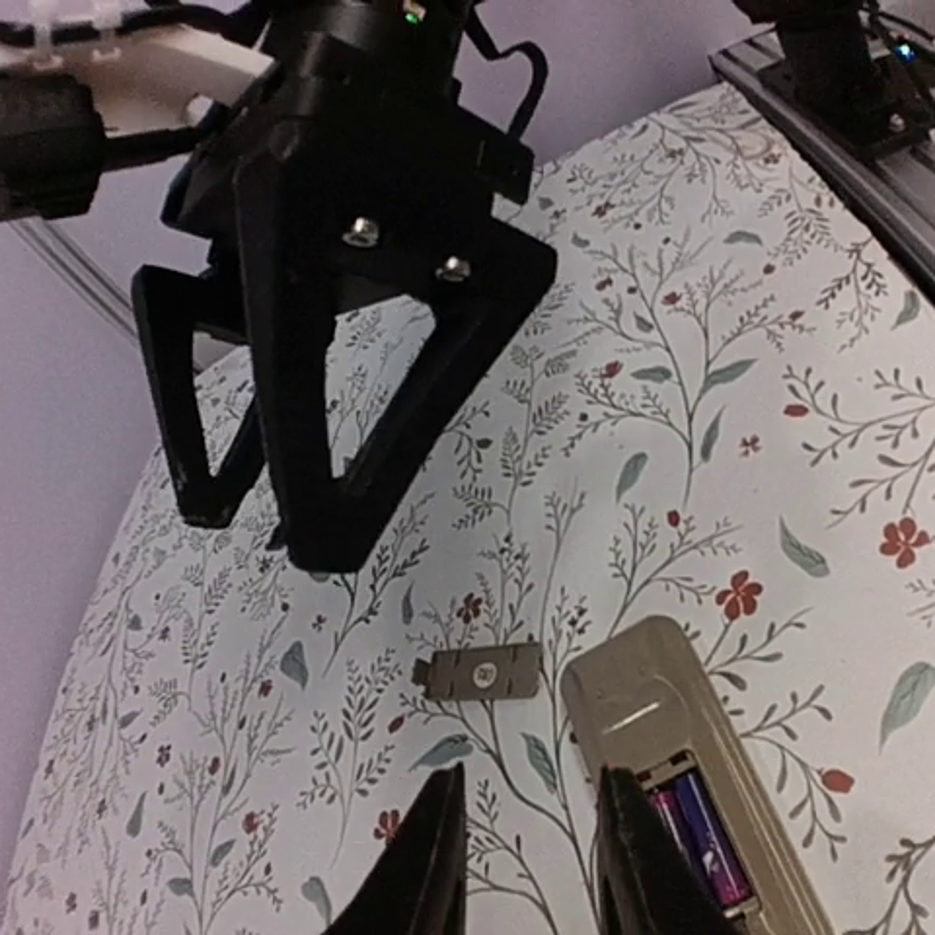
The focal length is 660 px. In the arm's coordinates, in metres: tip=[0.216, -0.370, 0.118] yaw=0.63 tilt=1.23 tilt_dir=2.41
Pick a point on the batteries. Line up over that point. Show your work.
Batteries: at (702, 834)
Where the gripper would land: (716, 852)
Offset right in the image: about -0.003 m
Offset up in the image: about 0.006 m
Image right, in the arm's axes = (cos(yaw), sin(yaw)) = (cos(0.63), sin(0.63)) = (0.808, 0.589)
Image up, in the arm's axes = (-sin(yaw), cos(yaw)) = (-0.589, 0.808)
Move = offset right * image right + offset up * image up = -0.003 * (0.808, 0.589) + 0.006 * (-0.589, 0.808) = (-0.006, 0.003) m
Goal = tip + move = (0.216, -0.370) + (-0.006, 0.003) = (0.210, -0.367) m
Length of the move = sqrt((-0.006)^2 + 0.003^2) = 0.007 m
Lined up before moving (within 0.02 m)? 0.007 < 0.02, so yes
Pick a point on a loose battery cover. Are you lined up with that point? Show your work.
Loose battery cover: at (482, 674)
Where the gripper would land: (716, 852)
Offset right in the image: about -0.094 m
Offset up in the image: about 0.086 m
Image right, in the arm's axes = (cos(yaw), sin(yaw)) = (cos(0.63), sin(0.63)) = (0.808, 0.589)
Image up, in the arm's axes = (-sin(yaw), cos(yaw)) = (-0.589, 0.808)
Move = offset right * image right + offset up * image up = -0.094 * (0.808, 0.589) + 0.086 * (-0.589, 0.808) = (-0.127, 0.014) m
Goal = tip + move = (0.216, -0.370) + (-0.127, 0.014) = (0.089, -0.356) m
Length of the move = sqrt((-0.127)^2 + 0.014^2) = 0.128 m
Lined up (within 0.02 m)? 0.128 >= 0.02, so no
